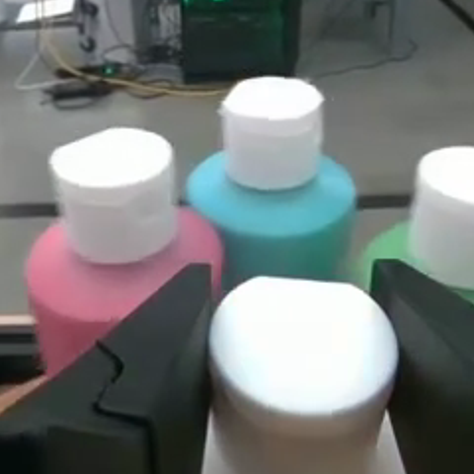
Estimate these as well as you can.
Question: Split the photo with one vertical cut so the green bottle near 467,234 and the white flip cap near 115,164 land in different parts: is the white flip cap near 115,164 in the left or right part?
[a] right
[b] left
Answer: [b]

Question: To push the white flip cap near 115,164 toward the green bottle near 467,234, should I put my hand on the right or left side of the white flip cap near 115,164, as seen from the camera?
[a] right
[b] left
Answer: [b]

